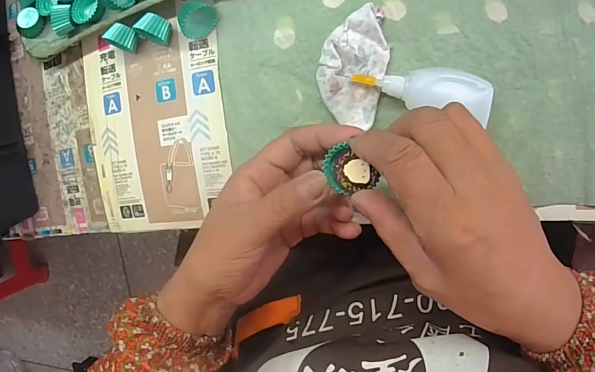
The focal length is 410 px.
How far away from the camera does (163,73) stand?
334 millimetres

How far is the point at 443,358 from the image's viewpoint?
217mm

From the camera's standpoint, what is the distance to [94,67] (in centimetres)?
34.7

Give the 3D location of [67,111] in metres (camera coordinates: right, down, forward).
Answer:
(-0.228, -0.083, 0.364)

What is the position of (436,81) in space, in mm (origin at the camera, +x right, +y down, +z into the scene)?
(97, -75, 271)

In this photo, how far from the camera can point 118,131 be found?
35.3cm

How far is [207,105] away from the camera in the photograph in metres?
0.33

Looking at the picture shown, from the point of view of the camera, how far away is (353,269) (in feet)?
1.16

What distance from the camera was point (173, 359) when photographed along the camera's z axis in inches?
11.39

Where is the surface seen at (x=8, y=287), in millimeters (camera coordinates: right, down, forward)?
(-995, 313, 1128)

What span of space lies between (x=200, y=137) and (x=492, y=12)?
260mm

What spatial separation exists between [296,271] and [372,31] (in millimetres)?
233

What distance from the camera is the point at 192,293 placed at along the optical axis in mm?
265

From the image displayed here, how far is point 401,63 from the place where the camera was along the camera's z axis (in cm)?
29.6
